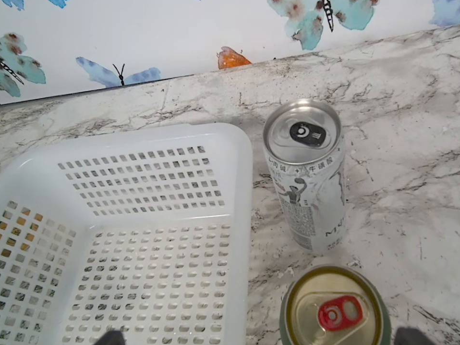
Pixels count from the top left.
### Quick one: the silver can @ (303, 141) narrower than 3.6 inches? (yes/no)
Yes.

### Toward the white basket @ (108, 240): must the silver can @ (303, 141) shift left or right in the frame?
Left.

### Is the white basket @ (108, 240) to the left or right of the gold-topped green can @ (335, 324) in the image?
Left.

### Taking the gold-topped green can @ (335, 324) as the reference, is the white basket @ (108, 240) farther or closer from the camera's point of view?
Farther.

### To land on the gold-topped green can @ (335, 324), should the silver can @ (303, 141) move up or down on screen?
Down.

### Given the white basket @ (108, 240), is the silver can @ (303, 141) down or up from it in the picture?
Up.

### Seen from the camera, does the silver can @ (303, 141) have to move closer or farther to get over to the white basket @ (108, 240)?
Farther.

